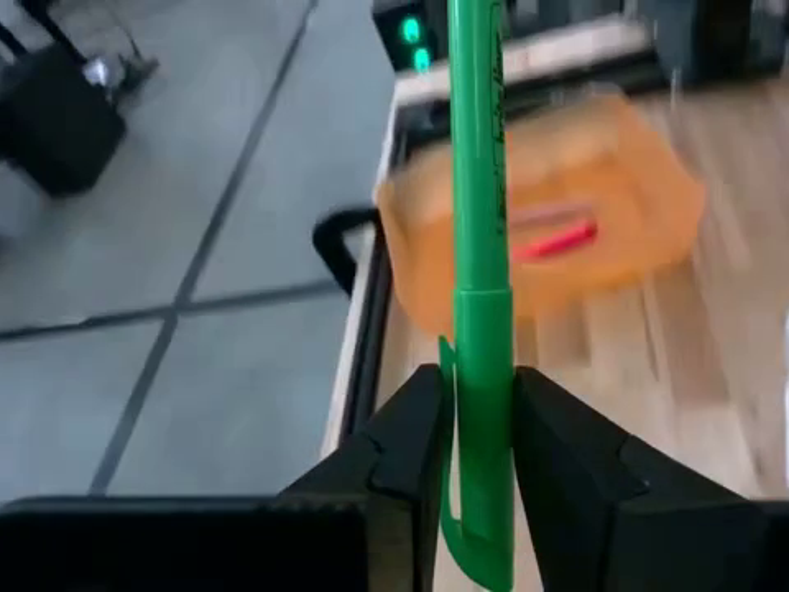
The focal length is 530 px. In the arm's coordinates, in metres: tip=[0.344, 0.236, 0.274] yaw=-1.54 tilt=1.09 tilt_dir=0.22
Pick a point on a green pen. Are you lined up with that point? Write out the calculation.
Green pen: at (479, 364)
Going straight down, the gripper lands at: (487, 393)
Gap right in the picture ≈ 0.003 m
Gap up in the picture ≈ -0.002 m
Picture right, in the arm's axes = (cos(yaw), sin(yaw)) = (cos(-1.54), sin(-1.54)) = (0.031, -1.000)
Picture up, in the arm's axes = (-sin(yaw), cos(yaw)) = (1.000, 0.031)
Move = gap right × picture right + gap up × picture up = 0.003 × (0.031, -1.000) + (-0.002) × (1.000, 0.031) = (-0.002, -0.003) m
New position = tip + move = (0.344, 0.236) + (-0.002, -0.003) = (0.342, 0.233) m
Distance to move = √((-0.002)² + (-0.003)²) = 0.004 m
Lined up (within 0.02 m)? 0.004 < 0.02, so yes
